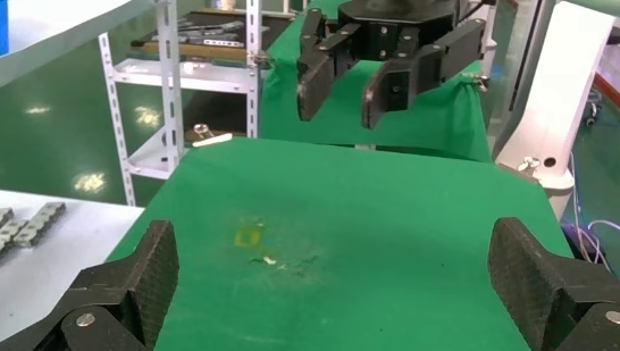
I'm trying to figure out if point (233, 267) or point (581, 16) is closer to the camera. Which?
Point (233, 267).
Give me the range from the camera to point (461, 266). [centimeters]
~64.9 centimeters.
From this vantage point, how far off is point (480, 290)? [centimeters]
~61.0 centimeters.
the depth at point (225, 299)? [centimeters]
~56.8 centimeters.
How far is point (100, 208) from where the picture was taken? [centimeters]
~94.3 centimeters.
